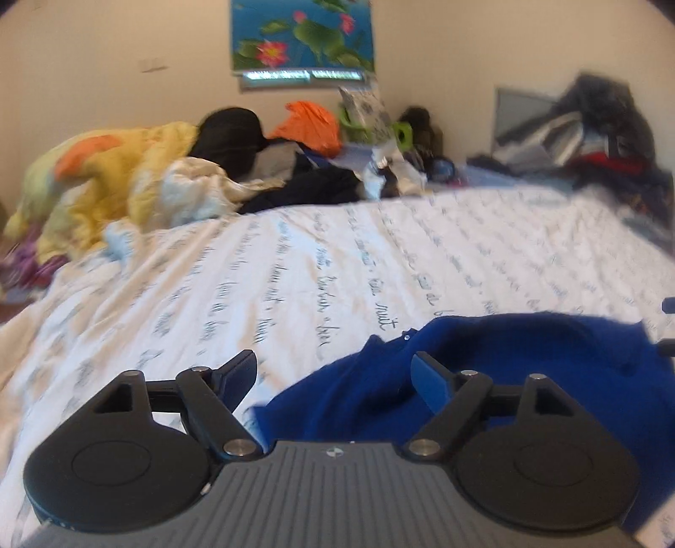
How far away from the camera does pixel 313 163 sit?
0.983m

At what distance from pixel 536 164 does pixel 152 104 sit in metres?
2.297

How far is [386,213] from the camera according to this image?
0.622 metres

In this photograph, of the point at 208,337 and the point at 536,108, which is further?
the point at 536,108

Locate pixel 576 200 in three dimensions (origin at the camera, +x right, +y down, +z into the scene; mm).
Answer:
(707, -236, 683)

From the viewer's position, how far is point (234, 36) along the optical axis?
5.043 feet

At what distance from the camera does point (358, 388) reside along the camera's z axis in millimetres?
234

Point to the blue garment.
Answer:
(527, 371)

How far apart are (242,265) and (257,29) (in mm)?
2084

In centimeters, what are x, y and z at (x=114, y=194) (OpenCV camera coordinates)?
(-53.1, -21.3, 60.6)

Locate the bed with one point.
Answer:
(295,269)

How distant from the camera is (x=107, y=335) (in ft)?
0.998

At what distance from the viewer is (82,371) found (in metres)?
0.256

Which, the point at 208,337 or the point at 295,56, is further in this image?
the point at 295,56

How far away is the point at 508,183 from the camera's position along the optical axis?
80.1cm

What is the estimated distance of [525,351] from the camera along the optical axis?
0.816 feet

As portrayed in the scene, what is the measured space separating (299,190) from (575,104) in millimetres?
1711

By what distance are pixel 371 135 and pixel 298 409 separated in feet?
7.743
